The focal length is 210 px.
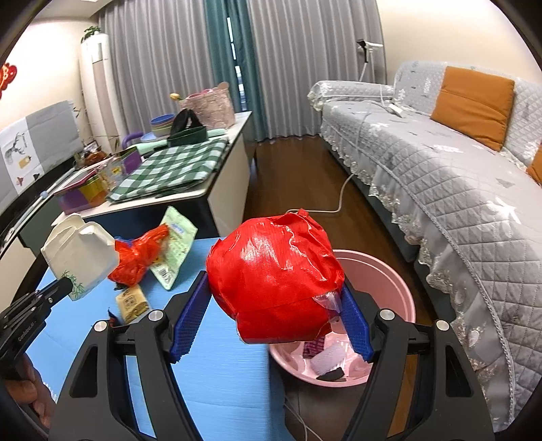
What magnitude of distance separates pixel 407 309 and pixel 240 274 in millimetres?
314

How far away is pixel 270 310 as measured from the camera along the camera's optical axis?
0.300 ft

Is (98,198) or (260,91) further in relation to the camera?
(260,91)

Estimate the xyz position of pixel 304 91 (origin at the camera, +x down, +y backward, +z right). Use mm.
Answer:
(-1311, -1758, 330)

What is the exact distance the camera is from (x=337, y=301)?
93 mm

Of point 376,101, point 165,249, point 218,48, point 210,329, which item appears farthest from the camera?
point 218,48

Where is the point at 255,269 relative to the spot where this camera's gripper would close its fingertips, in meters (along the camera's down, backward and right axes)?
(-0.014, 0.033, -0.008)

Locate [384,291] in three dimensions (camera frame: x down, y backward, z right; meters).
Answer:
(0.129, -0.334, 0.213)

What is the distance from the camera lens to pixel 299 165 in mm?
1410

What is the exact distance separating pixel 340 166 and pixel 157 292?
1333 mm

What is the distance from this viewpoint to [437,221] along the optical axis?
1.280ft

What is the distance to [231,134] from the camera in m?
0.709

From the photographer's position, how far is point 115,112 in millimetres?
1439

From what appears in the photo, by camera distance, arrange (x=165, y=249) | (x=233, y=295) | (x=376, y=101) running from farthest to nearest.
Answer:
(x=376, y=101) → (x=165, y=249) → (x=233, y=295)

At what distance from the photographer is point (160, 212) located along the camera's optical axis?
0.361 metres

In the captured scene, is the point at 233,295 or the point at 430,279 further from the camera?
the point at 430,279

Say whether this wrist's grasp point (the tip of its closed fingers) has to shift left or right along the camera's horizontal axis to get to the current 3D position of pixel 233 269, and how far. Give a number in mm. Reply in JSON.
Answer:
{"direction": "left", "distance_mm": 19}

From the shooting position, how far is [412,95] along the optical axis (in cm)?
105.0

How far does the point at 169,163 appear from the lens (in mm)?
487

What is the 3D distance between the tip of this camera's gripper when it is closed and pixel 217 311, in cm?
18.5

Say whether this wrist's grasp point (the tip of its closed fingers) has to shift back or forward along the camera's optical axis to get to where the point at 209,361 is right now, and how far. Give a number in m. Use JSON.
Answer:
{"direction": "forward", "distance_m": 0.081}

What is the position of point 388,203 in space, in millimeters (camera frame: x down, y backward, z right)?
(-68, -650, 413)

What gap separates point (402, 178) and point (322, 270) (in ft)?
1.969

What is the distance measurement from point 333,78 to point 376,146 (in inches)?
61.52

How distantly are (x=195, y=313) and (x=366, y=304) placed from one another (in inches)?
3.03

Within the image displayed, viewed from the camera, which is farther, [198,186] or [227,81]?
[227,81]

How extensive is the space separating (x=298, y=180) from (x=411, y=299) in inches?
40.70
